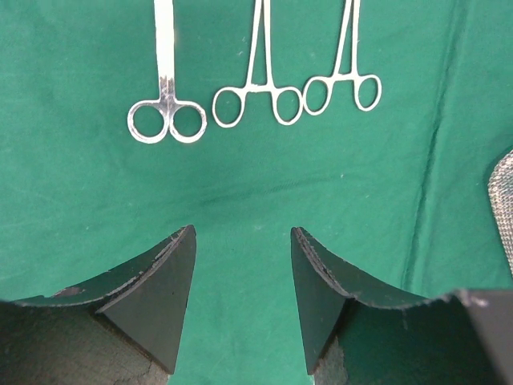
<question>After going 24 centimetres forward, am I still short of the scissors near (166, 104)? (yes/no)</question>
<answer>No</answer>
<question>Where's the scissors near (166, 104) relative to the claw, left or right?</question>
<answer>Hmm, left.</answer>
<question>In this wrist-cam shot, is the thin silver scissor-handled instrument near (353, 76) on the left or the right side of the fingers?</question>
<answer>Right for the thin silver scissor-handled instrument near (353, 76).</answer>
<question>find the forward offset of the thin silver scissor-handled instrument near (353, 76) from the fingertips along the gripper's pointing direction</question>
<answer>About 15 centimetres.</answer>
